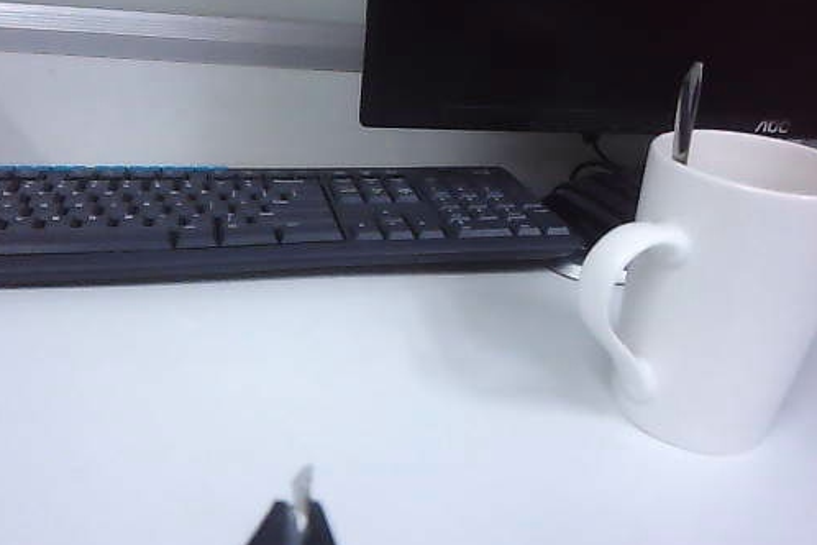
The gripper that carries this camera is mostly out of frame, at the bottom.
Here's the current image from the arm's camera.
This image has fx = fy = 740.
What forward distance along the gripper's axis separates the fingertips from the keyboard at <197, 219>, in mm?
Around 320 millimetres

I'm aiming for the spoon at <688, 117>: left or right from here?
Right

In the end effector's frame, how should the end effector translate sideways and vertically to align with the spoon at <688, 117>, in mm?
128 millimetres right and 23 millimetres down

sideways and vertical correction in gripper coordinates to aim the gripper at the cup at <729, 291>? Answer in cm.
14.6 centimetres right and 8.3 centimetres down

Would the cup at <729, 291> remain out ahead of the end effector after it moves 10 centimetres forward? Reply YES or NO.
YES

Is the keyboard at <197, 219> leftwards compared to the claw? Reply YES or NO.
YES

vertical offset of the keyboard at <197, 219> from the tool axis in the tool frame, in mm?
128 millimetres down

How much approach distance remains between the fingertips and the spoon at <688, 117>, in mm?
Around 209 millimetres

